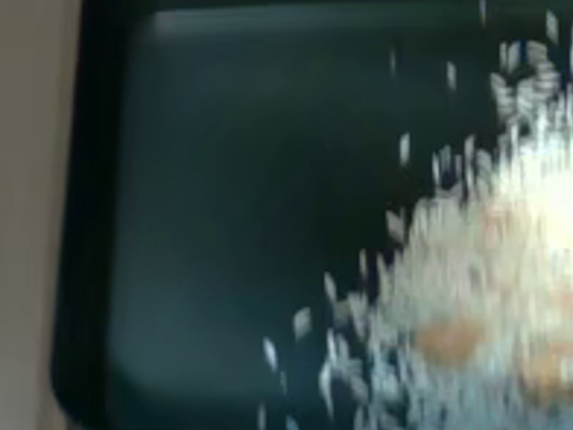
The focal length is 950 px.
The distance from the camera to point 124,305 is 13.2 in.
The camera is separated from point 33,387 by 12.8 in.
The camera sees point 62,267 at a depth of 12.3 in.
The depth of point 407,291 is 13.2 in.
